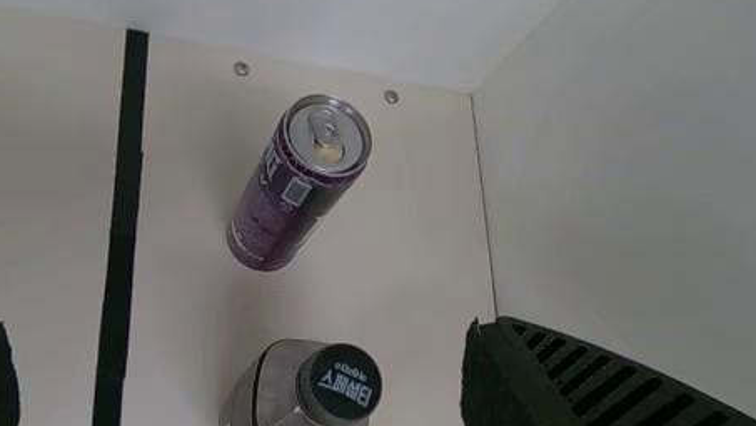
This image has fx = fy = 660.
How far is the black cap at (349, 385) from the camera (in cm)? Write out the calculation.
Actual size ≈ 4.1 cm
Opposite edges: (297, 385), (381, 385)
Size in the image = 381 - 297 = 84 px
Depth = focal length · actual size / size in the image = 660 · 4.1 / 84 = 32.2 cm
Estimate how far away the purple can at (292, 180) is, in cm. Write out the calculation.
Actual size ≈ 5.1 cm
Opposite edges: (263, 157), (328, 209)
Size in the image = √((328 - 263)² + (209 - 157)²) = 83 px
Depth = focal length · actual size / size in the image = 660 · 5.1 / 83 = 40.6 cm
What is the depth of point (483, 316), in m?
0.56
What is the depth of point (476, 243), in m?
0.58
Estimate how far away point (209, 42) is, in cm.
56.1
